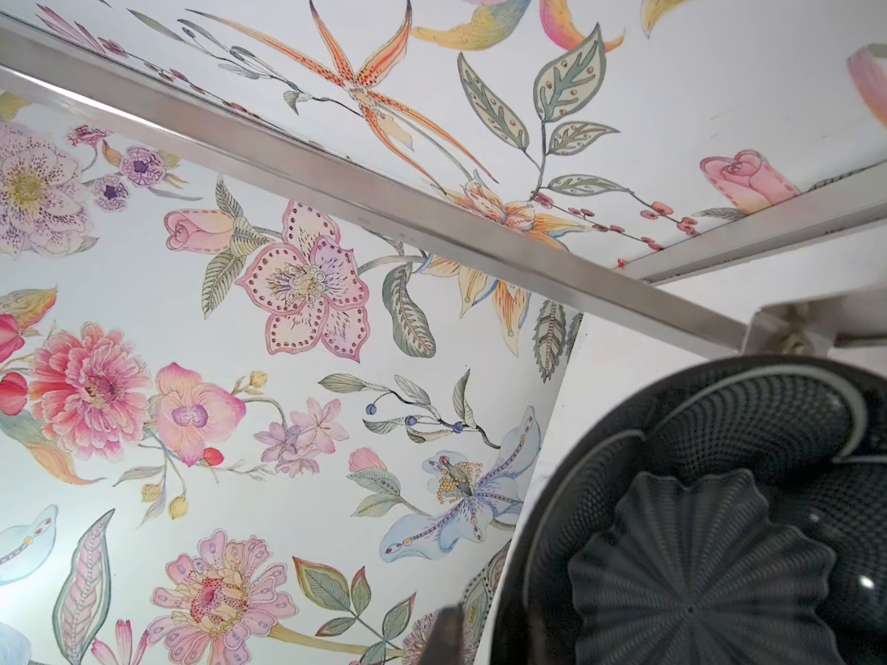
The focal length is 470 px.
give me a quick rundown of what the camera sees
White surfaces covered in a colourful flower and leaf print fill most of the view. Silvery metal bars cross the upper part and the right side. A dark, round, bowl-like object with a fine ribbed and mesh pattern sits at the lower right.

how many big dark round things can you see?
There is one, at the lower right.

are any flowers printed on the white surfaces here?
Yes, lots of them.

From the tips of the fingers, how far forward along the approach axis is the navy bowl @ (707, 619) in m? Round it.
0.02

